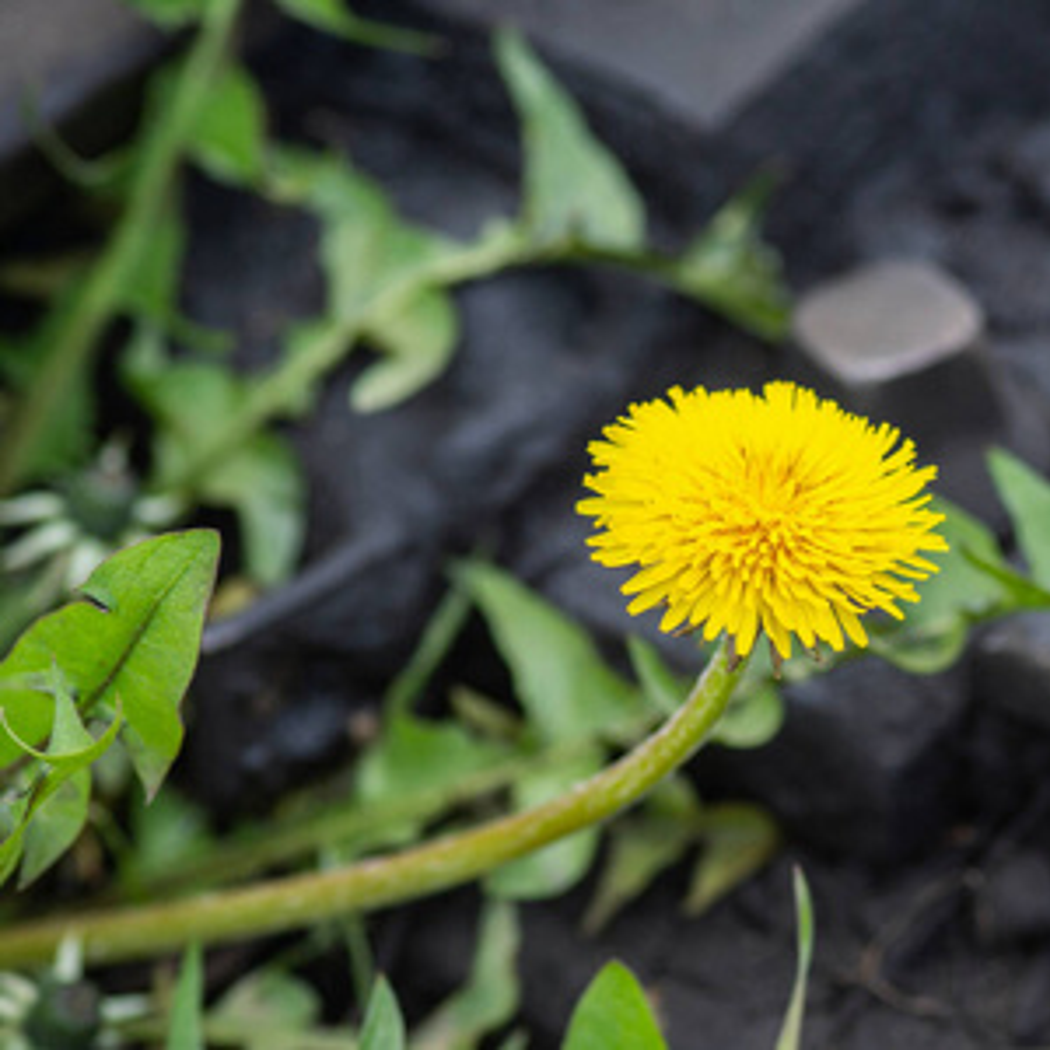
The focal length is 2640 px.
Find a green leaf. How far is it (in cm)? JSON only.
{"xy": [379, 278], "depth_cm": 36.7}
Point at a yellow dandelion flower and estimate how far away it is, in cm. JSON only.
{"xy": [761, 516], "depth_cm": 25.4}
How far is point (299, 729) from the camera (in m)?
0.354
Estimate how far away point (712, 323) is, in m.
0.384
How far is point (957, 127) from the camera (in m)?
0.410
